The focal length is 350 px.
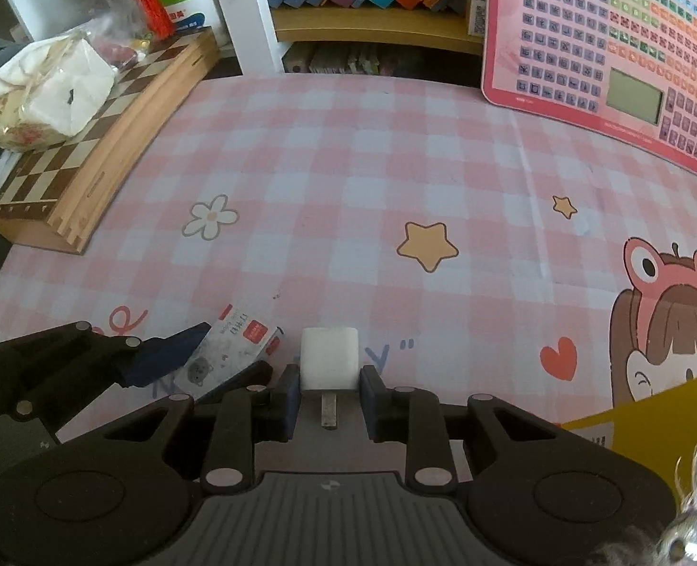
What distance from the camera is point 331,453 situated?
153mm

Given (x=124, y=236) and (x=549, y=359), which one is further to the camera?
(x=124, y=236)

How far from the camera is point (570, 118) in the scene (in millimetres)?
249

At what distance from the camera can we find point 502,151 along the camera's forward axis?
0.237 metres

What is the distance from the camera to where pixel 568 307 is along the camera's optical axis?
0.586 ft

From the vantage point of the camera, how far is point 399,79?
0.285m

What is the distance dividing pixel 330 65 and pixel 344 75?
1.76 inches

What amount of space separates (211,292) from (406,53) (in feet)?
1.027

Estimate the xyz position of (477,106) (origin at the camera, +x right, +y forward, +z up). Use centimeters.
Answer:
(11.2, 26.3, 15.1)

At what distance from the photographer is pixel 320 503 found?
48mm

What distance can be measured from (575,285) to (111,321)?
29.2cm

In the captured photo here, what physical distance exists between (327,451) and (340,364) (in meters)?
0.051

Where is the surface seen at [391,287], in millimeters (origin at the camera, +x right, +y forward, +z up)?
(23, 192, -2)

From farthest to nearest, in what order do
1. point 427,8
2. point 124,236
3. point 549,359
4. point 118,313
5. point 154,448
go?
point 427,8
point 124,236
point 118,313
point 549,359
point 154,448

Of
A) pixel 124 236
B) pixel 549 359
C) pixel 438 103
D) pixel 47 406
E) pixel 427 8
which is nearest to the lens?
pixel 47 406

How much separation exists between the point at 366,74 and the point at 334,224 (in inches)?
7.10

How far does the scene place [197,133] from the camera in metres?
0.270

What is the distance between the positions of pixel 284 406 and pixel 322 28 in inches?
13.40

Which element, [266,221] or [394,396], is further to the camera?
[266,221]

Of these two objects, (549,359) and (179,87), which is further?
(179,87)

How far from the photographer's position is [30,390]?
92 millimetres

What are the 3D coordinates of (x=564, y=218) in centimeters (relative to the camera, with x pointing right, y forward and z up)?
(14.8, 20.7, 4.4)

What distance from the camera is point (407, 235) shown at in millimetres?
206
